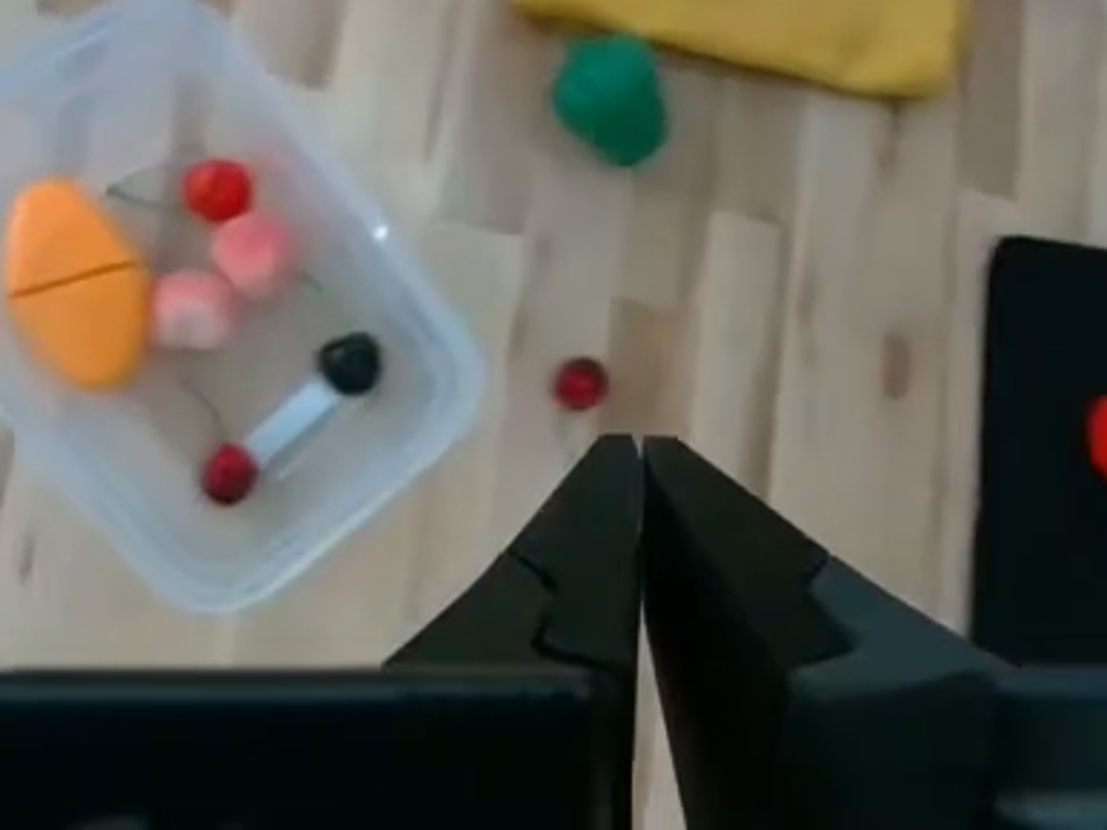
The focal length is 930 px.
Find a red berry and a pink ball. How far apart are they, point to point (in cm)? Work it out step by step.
Red berry: pixel (215, 181), depth ≈ 34.7 cm
Pink ball: pixel (256, 244), depth ≈ 34.1 cm
Offset across the image ≈ 3.0 cm
Depth offset = 34.7 - 34.1 = 0.6 cm
Distance = √(offset across the image² + depth offset²) = √(3.0² + 0.6²) = 3.1 cm
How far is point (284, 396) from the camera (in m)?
0.367
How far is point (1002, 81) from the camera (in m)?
0.497
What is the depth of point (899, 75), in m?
0.461
